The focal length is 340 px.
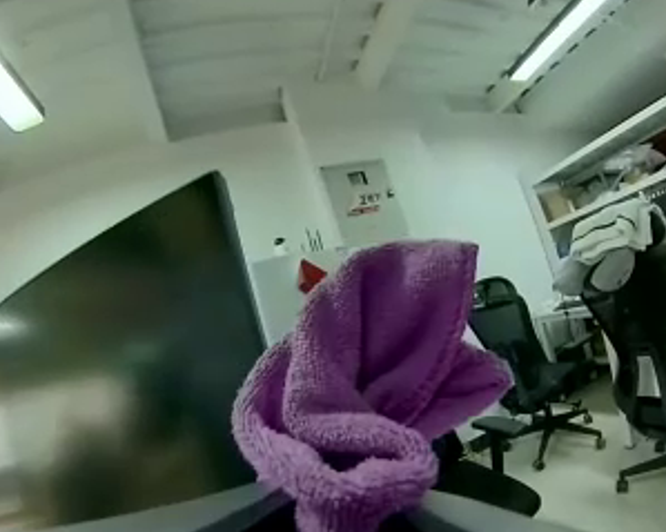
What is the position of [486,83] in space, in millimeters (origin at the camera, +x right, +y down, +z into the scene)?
(1336, -1659, 2707)

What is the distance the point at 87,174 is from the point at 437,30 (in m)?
2.49

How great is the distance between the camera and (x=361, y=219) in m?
2.03

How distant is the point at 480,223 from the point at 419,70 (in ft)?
4.14

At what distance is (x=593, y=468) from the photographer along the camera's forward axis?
3.795 ft

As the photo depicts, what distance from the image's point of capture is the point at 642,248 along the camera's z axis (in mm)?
804

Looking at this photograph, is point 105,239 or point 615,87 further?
point 615,87

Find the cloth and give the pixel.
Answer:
(353, 392)

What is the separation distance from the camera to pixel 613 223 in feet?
2.83

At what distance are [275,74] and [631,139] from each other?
2510mm

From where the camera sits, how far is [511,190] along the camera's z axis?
2.61 metres

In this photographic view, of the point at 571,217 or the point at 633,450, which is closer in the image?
the point at 633,450

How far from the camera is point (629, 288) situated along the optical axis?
87.1 cm

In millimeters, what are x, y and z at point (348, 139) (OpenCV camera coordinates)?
(98, -831, 2164)

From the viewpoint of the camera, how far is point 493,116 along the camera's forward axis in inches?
111.21

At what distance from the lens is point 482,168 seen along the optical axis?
2.60 m

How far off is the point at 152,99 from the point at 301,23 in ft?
3.09

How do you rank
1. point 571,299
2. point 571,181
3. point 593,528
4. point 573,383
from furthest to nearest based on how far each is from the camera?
1. point 571,181
2. point 571,299
3. point 573,383
4. point 593,528
